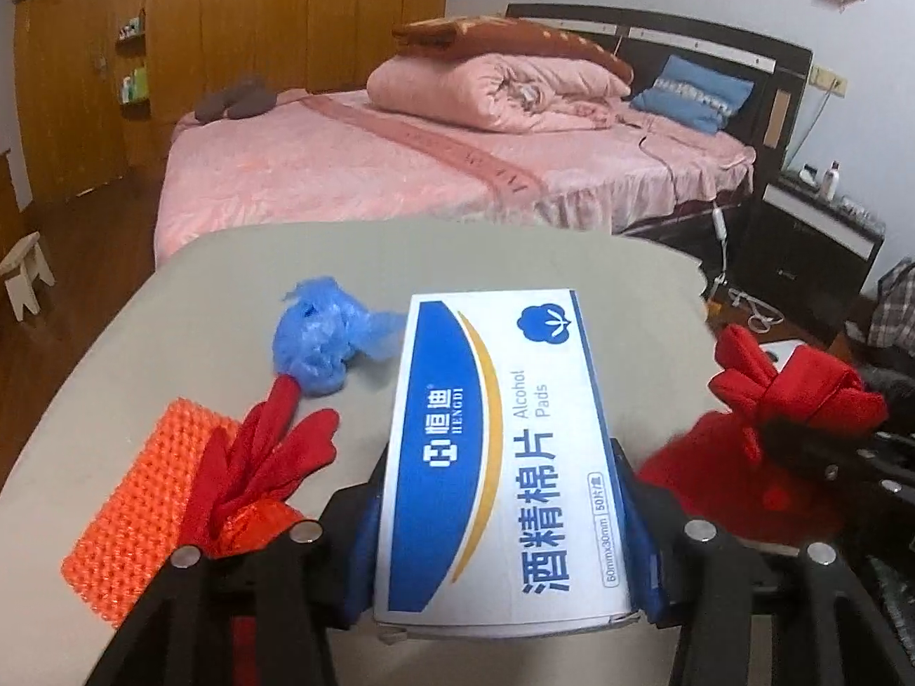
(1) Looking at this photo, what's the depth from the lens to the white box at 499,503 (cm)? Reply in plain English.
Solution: The white box at 499,503 lies at roughly 8.8 cm from the camera.
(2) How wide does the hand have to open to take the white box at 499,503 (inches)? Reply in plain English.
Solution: The width across the white box at 499,503 works out to 2.1 in.
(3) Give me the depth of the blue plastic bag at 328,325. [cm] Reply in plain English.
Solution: Along the camera's viewing axis, the blue plastic bag at 328,325 is 24.6 cm out.
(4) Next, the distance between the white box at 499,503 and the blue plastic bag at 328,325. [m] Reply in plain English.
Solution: In the real scene, the white box at 499,503 and the blue plastic bag at 328,325 are separated by 0.194 m, point to point.
